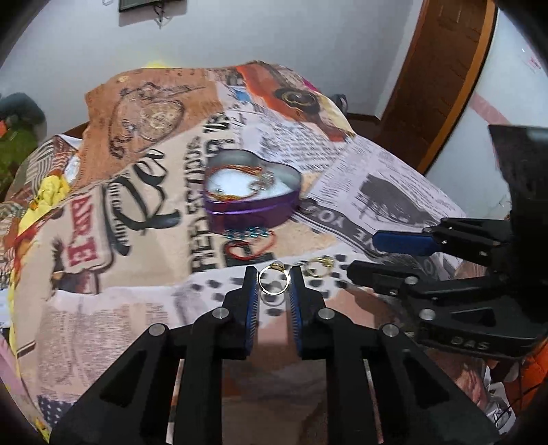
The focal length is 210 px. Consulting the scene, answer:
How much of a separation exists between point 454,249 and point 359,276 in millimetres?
82

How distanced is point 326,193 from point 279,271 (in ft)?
0.395

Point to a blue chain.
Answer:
[245, 233]

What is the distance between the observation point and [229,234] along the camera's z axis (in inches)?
7.06

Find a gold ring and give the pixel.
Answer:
(274,279)

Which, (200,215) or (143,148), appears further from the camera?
(143,148)

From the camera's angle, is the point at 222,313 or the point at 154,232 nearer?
the point at 222,313

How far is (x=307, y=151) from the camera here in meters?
0.292

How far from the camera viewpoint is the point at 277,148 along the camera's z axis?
28.2 centimetres

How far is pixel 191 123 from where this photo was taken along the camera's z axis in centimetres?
40.2

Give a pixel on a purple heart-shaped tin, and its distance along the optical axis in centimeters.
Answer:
(252,205), 17.0 centimeters

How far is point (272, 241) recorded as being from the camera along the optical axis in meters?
0.183

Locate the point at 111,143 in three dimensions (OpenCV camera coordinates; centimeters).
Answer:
(-38.6, -18.2, 36.5)

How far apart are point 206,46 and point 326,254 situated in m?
1.387

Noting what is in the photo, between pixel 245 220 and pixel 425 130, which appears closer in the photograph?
pixel 245 220

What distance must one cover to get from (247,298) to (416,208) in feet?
0.852

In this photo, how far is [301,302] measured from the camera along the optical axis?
8.7 centimetres

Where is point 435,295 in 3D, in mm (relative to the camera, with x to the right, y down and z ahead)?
(81, 38, 78)

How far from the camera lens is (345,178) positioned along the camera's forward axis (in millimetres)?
261

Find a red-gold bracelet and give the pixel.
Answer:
[236, 171]

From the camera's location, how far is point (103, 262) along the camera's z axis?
0.517ft
